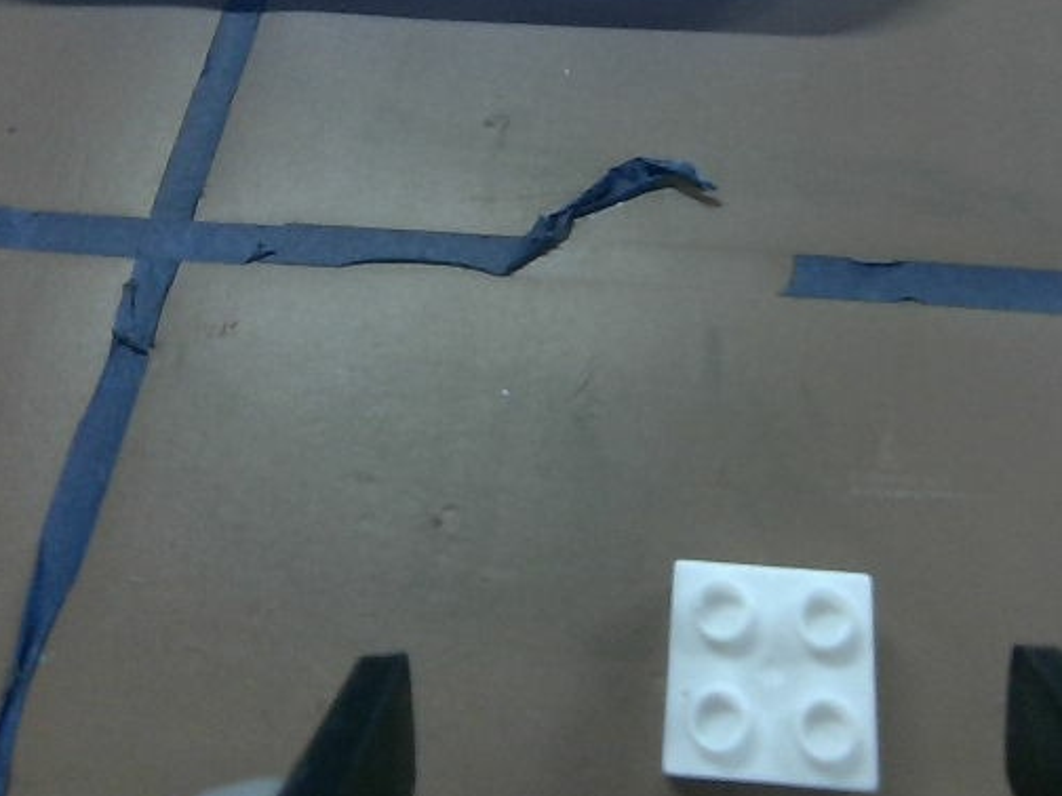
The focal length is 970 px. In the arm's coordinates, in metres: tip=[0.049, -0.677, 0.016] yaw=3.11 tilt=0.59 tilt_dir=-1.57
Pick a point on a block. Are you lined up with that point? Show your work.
Block: pixel (770, 689)
Where the gripper would land: (706, 681)
Error right in the picture ≈ 0.010 m
Error up in the picture ≈ -0.003 m
Picture right, in the arm's axes = (cos(yaw), sin(yaw)) = (cos(3.11), sin(3.11)) = (-1.000, 0.032)
Picture up, in the arm's axes = (-sin(yaw), cos(yaw)) = (-0.032, -1.000)
Move = error right · picture right + error up · picture up = 0.010 · (-1.000, 0.032) + (-0.003) · (-0.032, -1.000) = (-0.010, 0.003) m
New position = tip + move = (0.049, -0.677) + (-0.010, 0.003) = (0.039, -0.674) m
Distance to move = √((-0.010)² + 0.003²) = 0.010 m
Lined up (within 0.02 m)? 0.010 < 0.02, so yes
